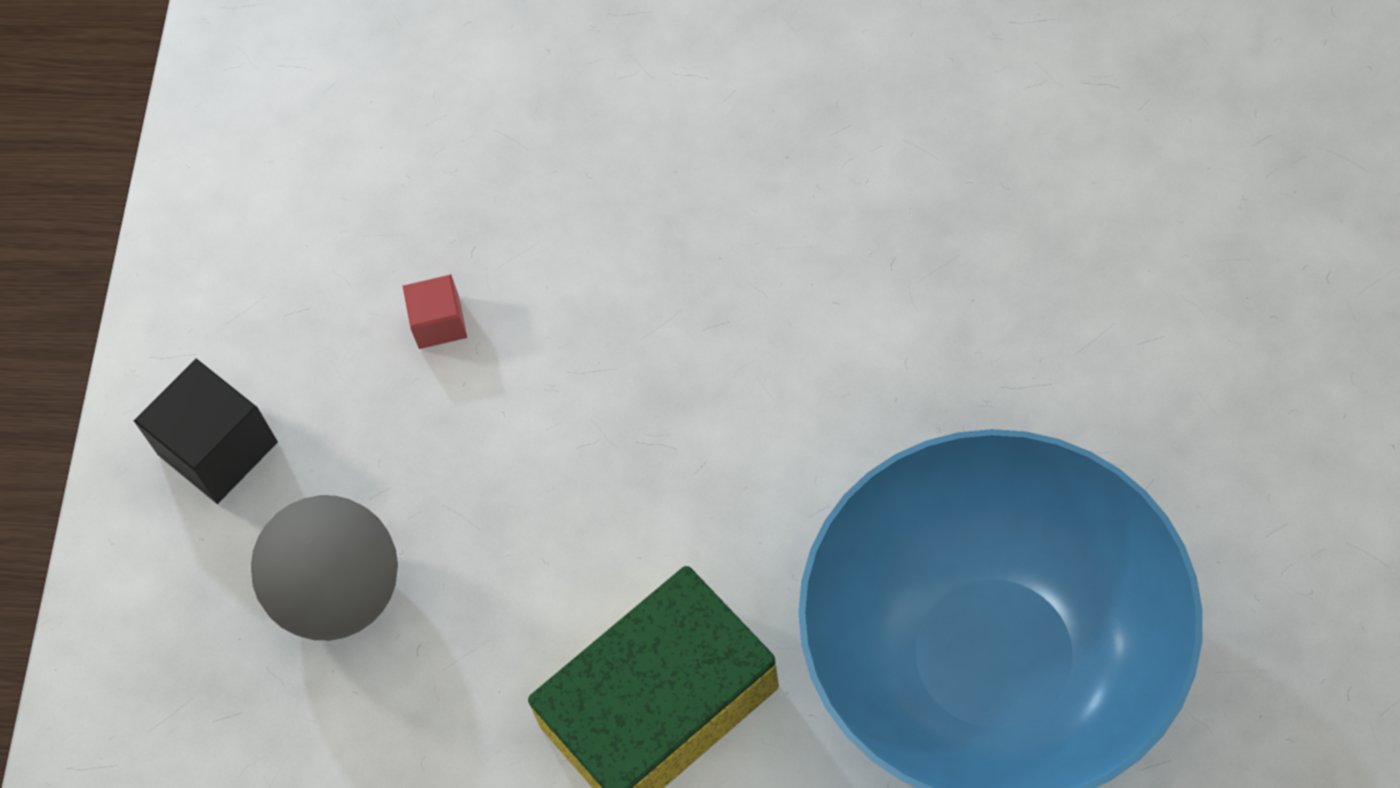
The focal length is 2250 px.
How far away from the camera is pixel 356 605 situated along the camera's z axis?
3.320ft

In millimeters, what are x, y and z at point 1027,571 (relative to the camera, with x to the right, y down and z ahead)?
(151, 82, 1038)

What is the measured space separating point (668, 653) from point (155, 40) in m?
1.332

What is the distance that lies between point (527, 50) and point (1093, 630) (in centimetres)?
43.0

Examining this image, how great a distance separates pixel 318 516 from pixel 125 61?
1.240 m

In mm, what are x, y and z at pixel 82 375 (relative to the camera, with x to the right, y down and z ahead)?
(-546, -16, 1993)

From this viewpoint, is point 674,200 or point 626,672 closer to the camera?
point 626,672

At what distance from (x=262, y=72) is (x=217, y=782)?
38.7 centimetres

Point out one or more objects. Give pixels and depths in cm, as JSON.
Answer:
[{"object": "bowl", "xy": [1000, 615], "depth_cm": 103.2}, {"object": "cube", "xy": [206, 430], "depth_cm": 106.1}]

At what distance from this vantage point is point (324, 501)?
102.3 cm

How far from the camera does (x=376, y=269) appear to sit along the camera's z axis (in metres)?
1.141

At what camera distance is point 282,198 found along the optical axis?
116.3 cm

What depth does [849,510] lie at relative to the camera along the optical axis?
3.308ft

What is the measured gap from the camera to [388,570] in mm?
1023

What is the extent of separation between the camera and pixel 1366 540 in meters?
1.038

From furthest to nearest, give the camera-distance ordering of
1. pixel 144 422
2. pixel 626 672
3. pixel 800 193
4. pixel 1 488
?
1. pixel 1 488
2. pixel 800 193
3. pixel 144 422
4. pixel 626 672

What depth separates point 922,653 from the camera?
102.7 cm

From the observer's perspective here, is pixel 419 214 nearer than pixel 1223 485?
No
